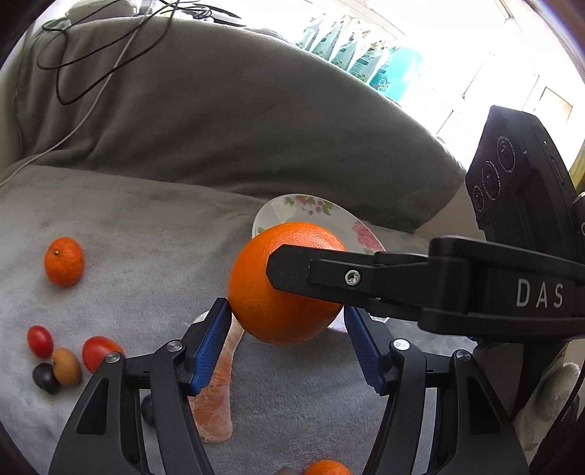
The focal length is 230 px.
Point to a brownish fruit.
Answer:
(66, 366)

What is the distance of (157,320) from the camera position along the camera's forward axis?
145 mm

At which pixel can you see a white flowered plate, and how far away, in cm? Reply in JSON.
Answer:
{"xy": [322, 212], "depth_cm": 29.1}

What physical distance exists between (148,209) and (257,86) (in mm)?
179

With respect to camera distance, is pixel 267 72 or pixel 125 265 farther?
pixel 267 72

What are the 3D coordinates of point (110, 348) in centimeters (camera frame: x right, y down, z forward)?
(-11.3, 6.7, 9.8)

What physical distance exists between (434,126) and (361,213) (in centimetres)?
126.7

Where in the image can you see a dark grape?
(45, 378)

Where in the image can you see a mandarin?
[64, 261]

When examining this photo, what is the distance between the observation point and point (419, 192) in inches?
14.57

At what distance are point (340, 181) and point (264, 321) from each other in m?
0.28

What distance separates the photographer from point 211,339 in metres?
0.08

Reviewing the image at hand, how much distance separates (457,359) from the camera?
0.06 metres

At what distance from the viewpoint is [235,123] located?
237 millimetres

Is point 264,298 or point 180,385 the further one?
point 264,298

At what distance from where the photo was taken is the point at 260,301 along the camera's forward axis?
10.1cm

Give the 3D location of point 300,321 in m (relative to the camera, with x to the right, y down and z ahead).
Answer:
(0.006, 0.037, 0.102)

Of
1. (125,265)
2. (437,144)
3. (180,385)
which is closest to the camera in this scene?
(180,385)

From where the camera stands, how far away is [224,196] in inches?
10.30

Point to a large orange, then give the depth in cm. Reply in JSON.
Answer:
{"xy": [255, 292], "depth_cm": 10.2}

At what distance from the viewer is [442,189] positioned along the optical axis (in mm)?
369

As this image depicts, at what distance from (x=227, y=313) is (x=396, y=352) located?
8.2cm
